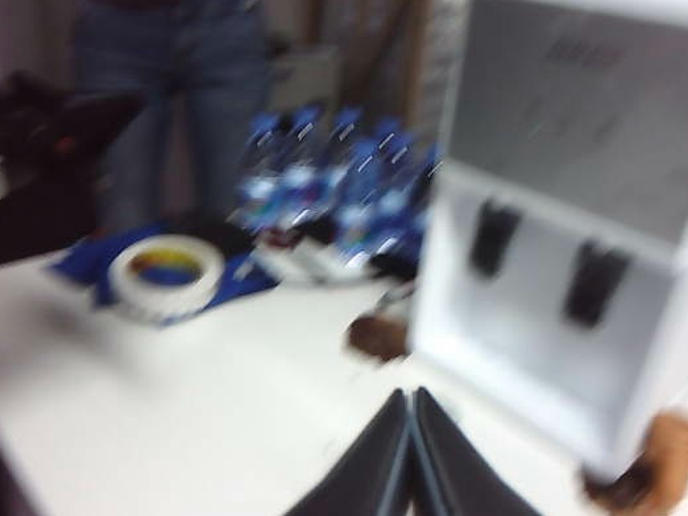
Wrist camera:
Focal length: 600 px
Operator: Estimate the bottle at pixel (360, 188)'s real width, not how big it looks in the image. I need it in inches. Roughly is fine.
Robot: 2
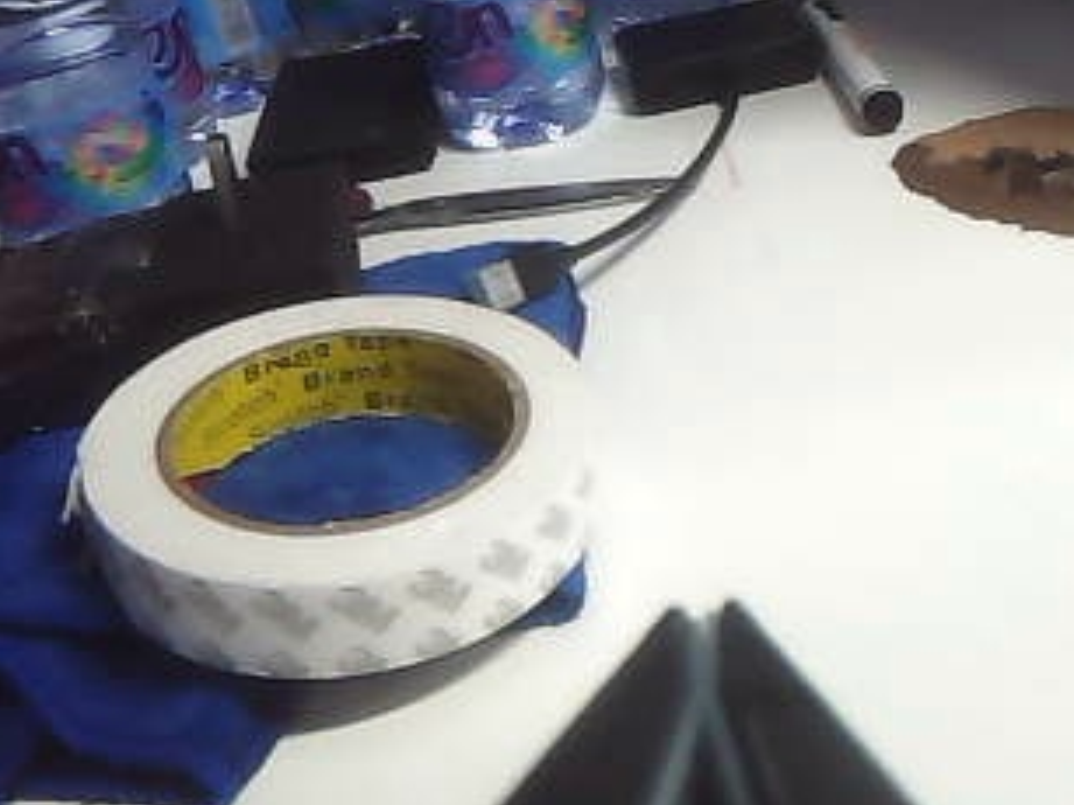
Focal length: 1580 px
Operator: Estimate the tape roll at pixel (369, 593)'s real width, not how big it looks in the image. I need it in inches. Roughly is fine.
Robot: 4
